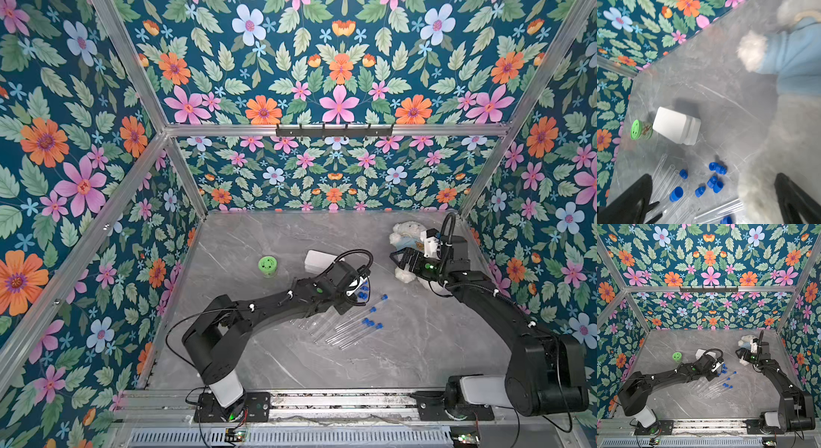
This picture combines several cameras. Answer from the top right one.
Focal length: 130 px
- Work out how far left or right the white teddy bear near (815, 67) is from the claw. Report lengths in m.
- Right 0.114 m.
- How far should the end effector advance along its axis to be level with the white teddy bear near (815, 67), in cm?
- About 8.1 cm.
